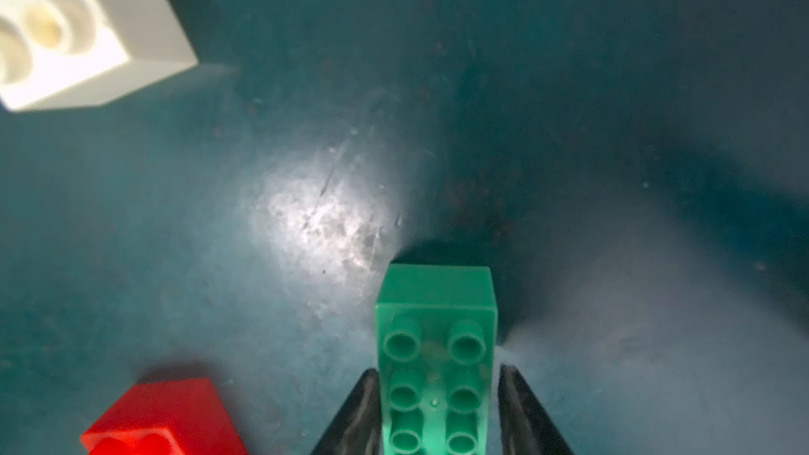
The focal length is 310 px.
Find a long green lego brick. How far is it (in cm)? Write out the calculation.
Pixel: (435, 307)
Endpoints: (381, 377), (491, 381)
Apparent span = sqrt((491 - 381)^2 + (381 - 377)^2) = 110 px
Physical span: about 3.0 cm
Distance from the camera = focal length * physical span / apparent span = 310 * 3.0 / 110 = 8.5 cm
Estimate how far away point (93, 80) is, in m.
0.07
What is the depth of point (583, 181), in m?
0.09
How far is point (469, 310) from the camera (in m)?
0.08
